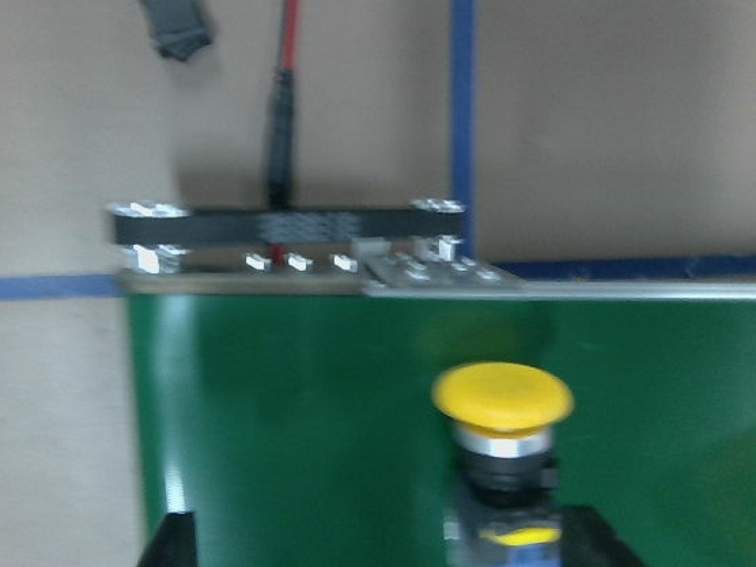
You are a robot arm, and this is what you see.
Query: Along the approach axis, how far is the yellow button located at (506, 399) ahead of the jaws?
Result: 4.8 centimetres
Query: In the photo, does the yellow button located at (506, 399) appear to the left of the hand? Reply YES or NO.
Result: NO
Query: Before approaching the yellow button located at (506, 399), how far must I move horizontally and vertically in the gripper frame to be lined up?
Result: right 4.6 centimetres and up 2.0 centimetres
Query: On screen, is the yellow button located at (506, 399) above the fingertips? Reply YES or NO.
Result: YES
